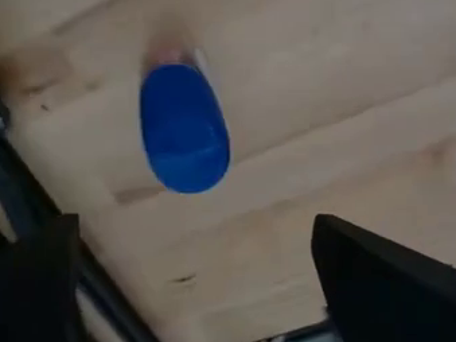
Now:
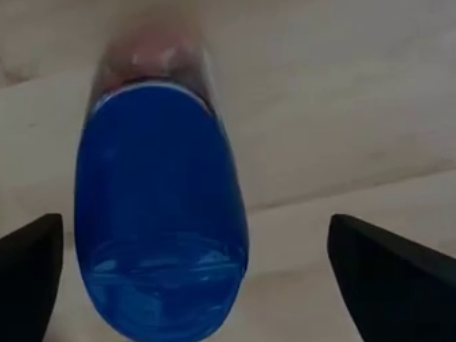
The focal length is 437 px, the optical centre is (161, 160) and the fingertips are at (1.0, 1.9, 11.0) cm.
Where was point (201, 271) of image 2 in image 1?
[201, 148]
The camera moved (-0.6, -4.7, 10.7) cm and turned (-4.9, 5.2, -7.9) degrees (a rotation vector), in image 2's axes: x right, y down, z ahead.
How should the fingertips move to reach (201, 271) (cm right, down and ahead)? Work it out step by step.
In image 1: (201, 148)
Lens distortion: small
Without the rotation = (201, 148) rotated by (4.9, -5.2, 7.9) degrees = (165, 114)
Parallax in y = 114 - 271 = -157 px
Pixels from centre = 114 - 160 = -46 px
Depth = (focal length * move down - pixels from centre * move ahead) / parallax = (437 * (-4.7) - (-46) * 10.7) / (-157) = (-2053.9 - (-492.2)) / (-157) = -1561.7 / (-157) = 9.9 cm
Right of the camera = (x - centre x) * depth / focal length = (201 - 161) * 9.9 / 437 = 0.9 cm
Down from the camera = (y - centre y) * depth / focal length = (271 - 160) * 9.9 / 437 = 2.5 cm
Offset = (right, down, depth) - fingertips = (0.9, 2.5, 9.9) - (1.0, 1.9, 11.0) = (-0.1, 0.6, -1.1) cm
Would the fingertips close on that exact spot? yes
